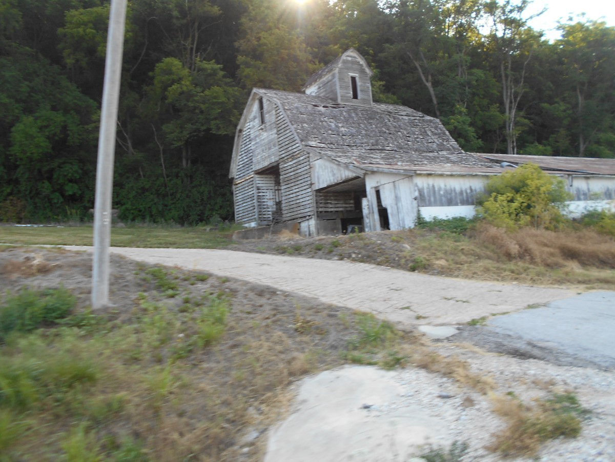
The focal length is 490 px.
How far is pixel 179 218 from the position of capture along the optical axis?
3250cm

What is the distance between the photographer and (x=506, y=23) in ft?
130

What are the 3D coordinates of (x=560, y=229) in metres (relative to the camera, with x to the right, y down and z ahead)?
(8.09, -0.04, 15.52)

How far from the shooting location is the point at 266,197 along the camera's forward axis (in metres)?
24.6

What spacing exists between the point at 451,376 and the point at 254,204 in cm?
1995

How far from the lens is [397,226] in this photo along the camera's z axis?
15938 millimetres

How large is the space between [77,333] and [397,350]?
3763 millimetres

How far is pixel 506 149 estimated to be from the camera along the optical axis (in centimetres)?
4169

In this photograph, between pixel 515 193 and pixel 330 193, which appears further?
pixel 330 193

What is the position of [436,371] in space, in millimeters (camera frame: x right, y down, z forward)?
(1397, 1520, 5273)

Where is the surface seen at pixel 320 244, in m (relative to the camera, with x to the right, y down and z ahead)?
(0.38, 0.38, 14.12)

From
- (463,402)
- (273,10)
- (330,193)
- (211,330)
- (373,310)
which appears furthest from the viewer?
(273,10)

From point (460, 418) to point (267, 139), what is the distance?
66.4ft

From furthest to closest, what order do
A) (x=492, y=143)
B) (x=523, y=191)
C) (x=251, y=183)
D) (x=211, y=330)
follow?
(x=492, y=143)
(x=251, y=183)
(x=523, y=191)
(x=211, y=330)

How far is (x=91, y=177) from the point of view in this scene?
102 feet

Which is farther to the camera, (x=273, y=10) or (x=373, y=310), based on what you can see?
(x=273, y=10)

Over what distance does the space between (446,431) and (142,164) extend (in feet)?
105

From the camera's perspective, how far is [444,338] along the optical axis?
6621mm

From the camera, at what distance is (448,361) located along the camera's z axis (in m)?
5.51

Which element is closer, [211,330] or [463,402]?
[463,402]

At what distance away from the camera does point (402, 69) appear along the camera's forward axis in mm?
39875

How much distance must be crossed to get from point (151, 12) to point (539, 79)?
108 ft

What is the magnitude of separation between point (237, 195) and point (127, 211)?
942cm
